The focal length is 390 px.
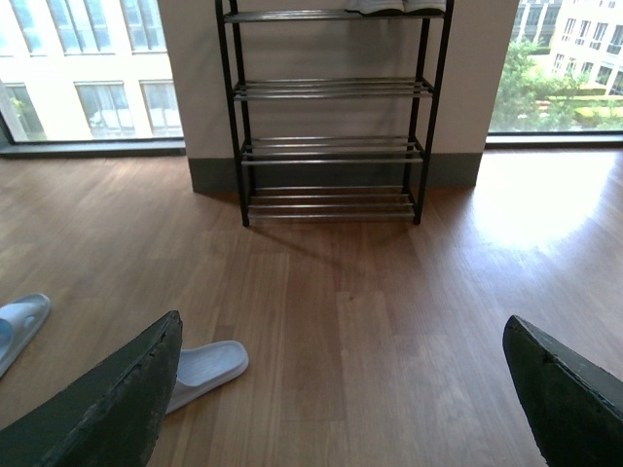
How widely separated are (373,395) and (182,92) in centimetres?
96.3

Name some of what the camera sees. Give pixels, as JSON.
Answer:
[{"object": "grey wall column", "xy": [190, 88]}]

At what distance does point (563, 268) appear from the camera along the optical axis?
92.0 cm

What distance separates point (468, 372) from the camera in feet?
2.227

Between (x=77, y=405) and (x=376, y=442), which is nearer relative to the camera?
(x=77, y=405)

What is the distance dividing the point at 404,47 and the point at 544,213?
637mm

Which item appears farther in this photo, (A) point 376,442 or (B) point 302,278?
(B) point 302,278

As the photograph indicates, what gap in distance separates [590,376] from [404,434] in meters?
0.590

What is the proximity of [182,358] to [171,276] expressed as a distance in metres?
0.269

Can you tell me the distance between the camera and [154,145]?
5.155 ft

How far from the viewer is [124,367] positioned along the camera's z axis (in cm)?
7.4

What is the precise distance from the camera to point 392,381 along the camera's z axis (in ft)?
2.187

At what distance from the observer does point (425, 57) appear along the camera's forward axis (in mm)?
1077

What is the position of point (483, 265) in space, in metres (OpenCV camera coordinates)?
(0.415, 0.065, 0.934)

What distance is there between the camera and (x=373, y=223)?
1.114 m

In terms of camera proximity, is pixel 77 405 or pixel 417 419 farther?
pixel 417 419

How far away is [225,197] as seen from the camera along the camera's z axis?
4.142ft

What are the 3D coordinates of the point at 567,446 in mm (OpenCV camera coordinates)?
(52, 42, 78)
